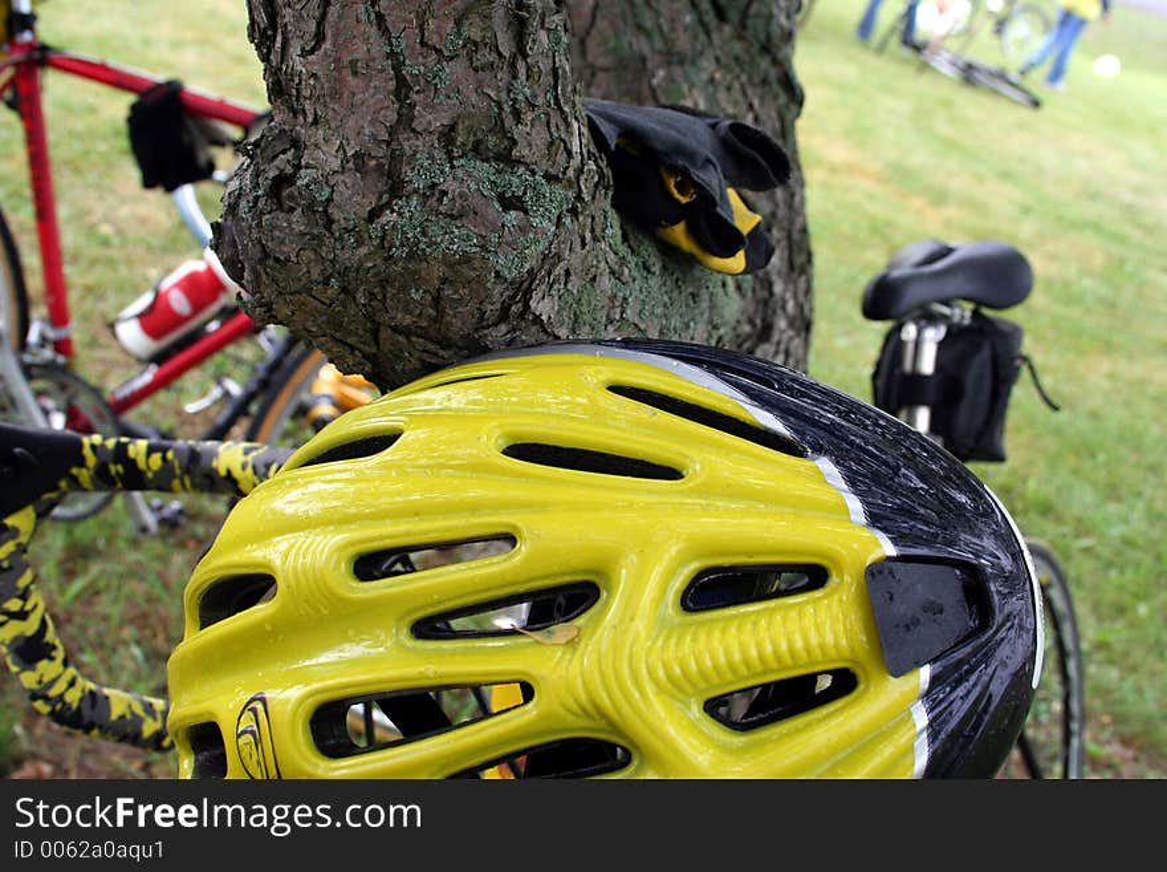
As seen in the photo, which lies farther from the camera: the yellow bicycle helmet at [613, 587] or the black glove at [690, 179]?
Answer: The black glove
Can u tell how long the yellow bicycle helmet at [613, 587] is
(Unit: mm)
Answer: About 275 millimeters
